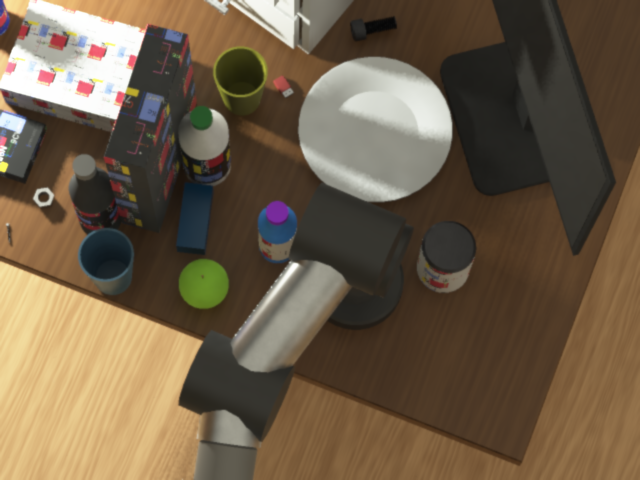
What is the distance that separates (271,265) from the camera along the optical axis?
2701 mm

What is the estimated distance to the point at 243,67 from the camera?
2.734 metres

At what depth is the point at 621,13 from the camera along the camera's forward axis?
282.0 cm

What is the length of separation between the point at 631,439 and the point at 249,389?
3.943ft

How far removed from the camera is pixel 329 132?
2754mm

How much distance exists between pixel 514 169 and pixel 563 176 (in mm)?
212

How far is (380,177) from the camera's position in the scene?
107.64 inches

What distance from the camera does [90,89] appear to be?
8.879ft

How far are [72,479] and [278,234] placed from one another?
34.52 inches

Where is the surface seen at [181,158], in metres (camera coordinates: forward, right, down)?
(2.731, -0.196, -0.116)

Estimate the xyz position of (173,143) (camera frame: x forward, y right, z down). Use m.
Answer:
(2.619, -0.199, -0.131)

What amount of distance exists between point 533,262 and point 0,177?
76.4 cm

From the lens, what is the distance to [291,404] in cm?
331.2

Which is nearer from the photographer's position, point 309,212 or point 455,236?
point 309,212

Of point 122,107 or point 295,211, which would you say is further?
point 295,211

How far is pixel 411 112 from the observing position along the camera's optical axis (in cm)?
276.6

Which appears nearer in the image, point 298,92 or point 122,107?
point 122,107
